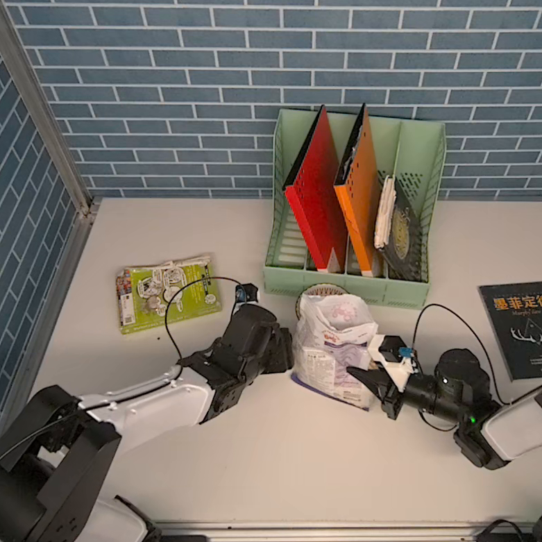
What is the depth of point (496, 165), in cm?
119.8
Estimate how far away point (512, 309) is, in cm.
103.1
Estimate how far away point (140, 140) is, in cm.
113.4
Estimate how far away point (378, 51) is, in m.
0.968
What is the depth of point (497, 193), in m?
1.271
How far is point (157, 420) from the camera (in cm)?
54.7
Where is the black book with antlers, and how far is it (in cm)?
(535, 341), 98.5 cm
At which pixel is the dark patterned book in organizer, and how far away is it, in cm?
(404, 258), 99.5 cm
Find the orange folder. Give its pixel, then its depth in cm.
(359, 203), 92.5 cm
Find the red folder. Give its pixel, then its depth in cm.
(315, 200), 86.4 cm
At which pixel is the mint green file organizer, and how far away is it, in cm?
(413, 149), 105.0 cm
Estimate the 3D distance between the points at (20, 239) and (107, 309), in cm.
21.4
